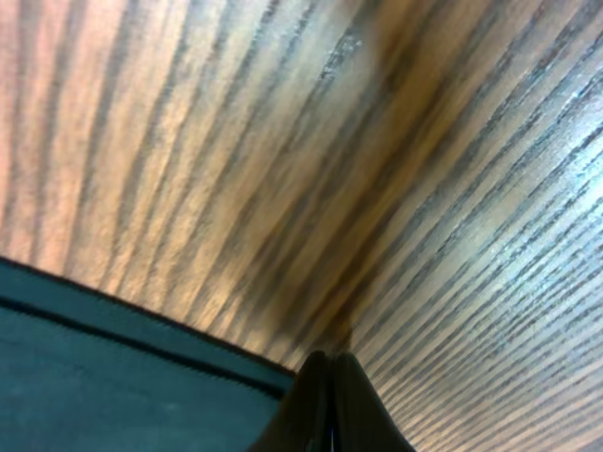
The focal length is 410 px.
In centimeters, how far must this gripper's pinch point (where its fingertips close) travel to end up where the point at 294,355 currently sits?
1.2

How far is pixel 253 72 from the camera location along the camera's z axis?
68 millimetres

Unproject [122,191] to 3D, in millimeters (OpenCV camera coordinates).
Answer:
(-37, -7, 88)

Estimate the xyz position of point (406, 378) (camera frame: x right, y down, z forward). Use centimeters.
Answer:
(2.6, 3.8, 9.9)

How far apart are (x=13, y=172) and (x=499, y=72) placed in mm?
99

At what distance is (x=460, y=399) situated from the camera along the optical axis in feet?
0.322

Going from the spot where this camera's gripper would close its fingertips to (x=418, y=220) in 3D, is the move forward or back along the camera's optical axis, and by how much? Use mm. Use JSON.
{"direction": "back", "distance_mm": 20}

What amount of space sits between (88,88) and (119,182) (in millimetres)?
19

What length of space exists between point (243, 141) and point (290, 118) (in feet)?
0.034

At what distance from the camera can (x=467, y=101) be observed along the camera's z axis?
0.202 ft

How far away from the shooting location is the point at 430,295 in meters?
0.083

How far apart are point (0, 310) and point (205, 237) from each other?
0.237 ft

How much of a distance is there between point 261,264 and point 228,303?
16 mm

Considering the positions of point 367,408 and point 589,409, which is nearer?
point 367,408

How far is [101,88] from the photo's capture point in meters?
0.076

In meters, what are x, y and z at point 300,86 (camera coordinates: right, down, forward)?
(0.000, -0.023, 0.067)

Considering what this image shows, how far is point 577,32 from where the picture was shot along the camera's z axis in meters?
0.053

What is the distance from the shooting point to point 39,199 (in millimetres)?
95

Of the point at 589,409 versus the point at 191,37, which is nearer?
the point at 191,37

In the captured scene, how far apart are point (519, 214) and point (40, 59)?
9.0 cm

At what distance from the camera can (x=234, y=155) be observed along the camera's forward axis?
77 mm

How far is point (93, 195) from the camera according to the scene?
9.0cm

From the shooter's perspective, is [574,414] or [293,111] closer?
[293,111]

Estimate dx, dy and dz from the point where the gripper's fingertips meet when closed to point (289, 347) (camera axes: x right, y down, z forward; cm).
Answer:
(-1.0, -0.4, 0.8)

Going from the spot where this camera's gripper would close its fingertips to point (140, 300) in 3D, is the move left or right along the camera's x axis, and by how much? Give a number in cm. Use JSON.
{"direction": "left", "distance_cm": 4.7}
